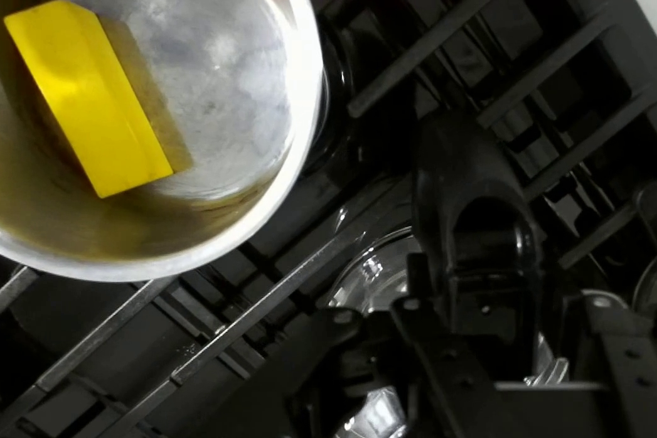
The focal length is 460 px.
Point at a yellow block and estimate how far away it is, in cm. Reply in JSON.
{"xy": [84, 95], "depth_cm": 20.6}
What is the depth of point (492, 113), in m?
0.25
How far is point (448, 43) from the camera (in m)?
0.27
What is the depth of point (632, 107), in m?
0.26
